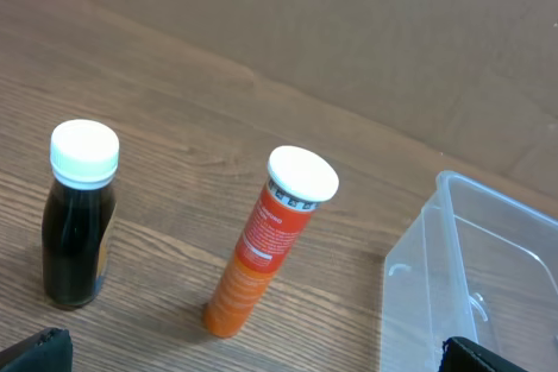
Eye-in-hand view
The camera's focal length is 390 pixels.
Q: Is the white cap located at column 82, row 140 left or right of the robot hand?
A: left
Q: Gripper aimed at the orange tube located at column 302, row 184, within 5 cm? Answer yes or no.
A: yes
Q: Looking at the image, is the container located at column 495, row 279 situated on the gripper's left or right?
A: right
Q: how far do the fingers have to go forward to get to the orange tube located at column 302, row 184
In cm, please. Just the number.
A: 8.2
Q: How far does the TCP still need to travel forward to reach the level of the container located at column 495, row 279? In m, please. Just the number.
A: 0.234
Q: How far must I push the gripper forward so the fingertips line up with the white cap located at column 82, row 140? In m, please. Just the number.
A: 0.100
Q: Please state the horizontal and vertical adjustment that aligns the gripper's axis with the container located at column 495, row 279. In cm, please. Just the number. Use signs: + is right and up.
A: (23.1, -14.6)
